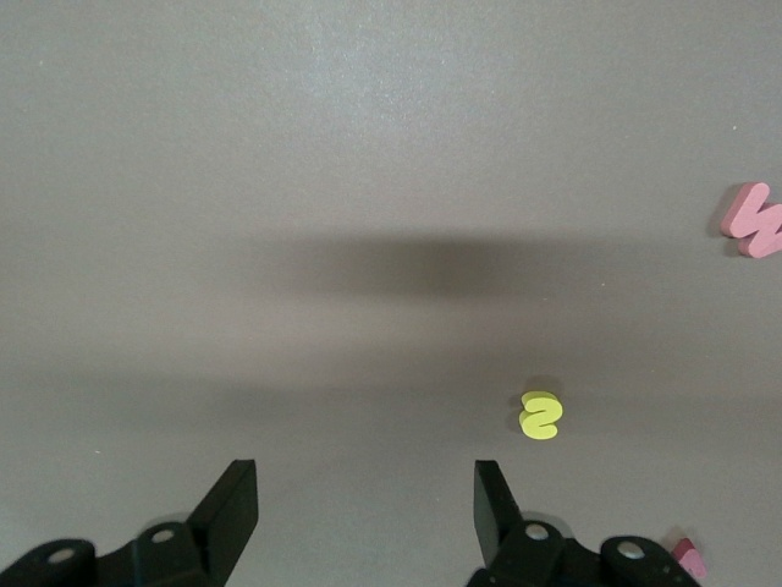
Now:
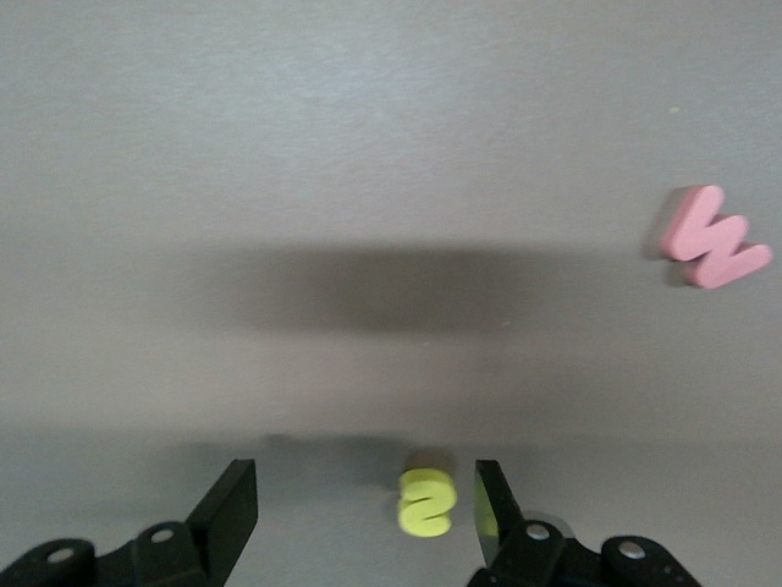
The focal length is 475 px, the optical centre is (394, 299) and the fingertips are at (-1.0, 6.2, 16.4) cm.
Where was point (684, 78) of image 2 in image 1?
[743, 104]
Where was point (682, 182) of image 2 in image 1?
[739, 180]
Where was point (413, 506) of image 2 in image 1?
[531, 416]
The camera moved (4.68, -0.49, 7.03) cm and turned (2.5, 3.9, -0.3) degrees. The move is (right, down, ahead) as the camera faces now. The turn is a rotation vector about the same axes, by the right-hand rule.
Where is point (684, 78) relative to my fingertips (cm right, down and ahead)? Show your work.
In image 1: (743, 104)
Lens distortion: small
Without the rotation = (743, 104) rotated by (-2.5, -3.9, 0.3) degrees = (691, 138)
Disparity in y = 138 - 78 = 60 px
Pixels from centre = 138 - 299 = -161 px
Depth = (focal length * move down - pixels from centre * move ahead) / disparity = (475 * (-0.49) - (-161) * 7.03) / 60 = (-232.75 - (-1131.83)) / 60 = 899.08 / 60 = 15.0 cm
Right of the camera = (x - centre x) * depth / focal length = (684 - 394) * 15.0 / 475 = 9.2 cm
Down from the camera = (y - centre y) * depth / focal length = (78 - 299) * 15.0 / 475 = -7.0 cm
Offset = (right, down, depth) - fingertips = (9.2, -7.0, 15.0) - (-1.0, 6.2, 16.4) = (10.2, -13.2, -1.4) cm
Is that point where the fingertips would close? no
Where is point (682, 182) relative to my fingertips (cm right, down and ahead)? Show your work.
In image 1: (739, 180)
Lens distortion: small
Without the rotation = (739, 180) rotated by (-2.5, -3.9, 0.3) degrees = (689, 208)
Disparity in y = 208 - 182 = 26 px
Pixels from centre = 208 - 299 = -91 px
Depth = (focal length * move down - pixels from centre * move ahead) / disparity = (475 * (-0.49) - (-91) * 7.03) / 26 = (-232.75 - (-639.73)) / 26 = 406.98 / 26 = 15.7 cm
Right of the camera = (x - centre x) * depth / focal length = (682 - 394) * 15.7 / 475 = 9.5 cm
Down from the camera = (y - centre y) * depth / focal length = (182 - 299) * 15.7 / 475 = -3.9 cm
Offset = (right, down, depth) - fingertips = (9.5, -3.9, 15.7) - (-1.0, 6.2, 16.4) = (10.5, -10.1, -0.7) cm
Is that point where the fingertips would close? no
